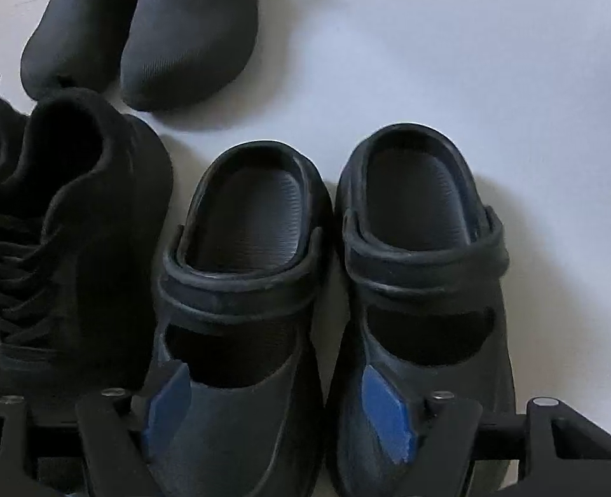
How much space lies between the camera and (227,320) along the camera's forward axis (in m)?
0.216

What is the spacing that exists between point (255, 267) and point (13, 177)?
0.186 m

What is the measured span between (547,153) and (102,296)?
13.86 inches

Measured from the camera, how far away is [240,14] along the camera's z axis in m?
0.381

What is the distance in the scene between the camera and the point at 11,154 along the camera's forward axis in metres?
0.298

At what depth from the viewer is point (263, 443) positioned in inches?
8.63

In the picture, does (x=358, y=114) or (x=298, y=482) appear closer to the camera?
(x=298, y=482)

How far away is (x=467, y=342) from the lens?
22.8cm

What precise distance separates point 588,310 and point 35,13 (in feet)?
2.274

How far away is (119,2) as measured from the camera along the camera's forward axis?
40.6 centimetres

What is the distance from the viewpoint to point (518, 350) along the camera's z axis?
29.4 centimetres

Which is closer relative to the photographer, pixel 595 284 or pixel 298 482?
pixel 298 482

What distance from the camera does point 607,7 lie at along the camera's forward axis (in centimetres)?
41.6

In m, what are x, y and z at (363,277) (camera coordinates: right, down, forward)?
(0.028, 0.014, 0.227)

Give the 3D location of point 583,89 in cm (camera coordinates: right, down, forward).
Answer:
(26.4, -15.0, 37.1)

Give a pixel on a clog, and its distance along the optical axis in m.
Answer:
[247, 300], 0.213 m

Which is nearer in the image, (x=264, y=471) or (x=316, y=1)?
(x=264, y=471)

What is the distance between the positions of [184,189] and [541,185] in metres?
0.283
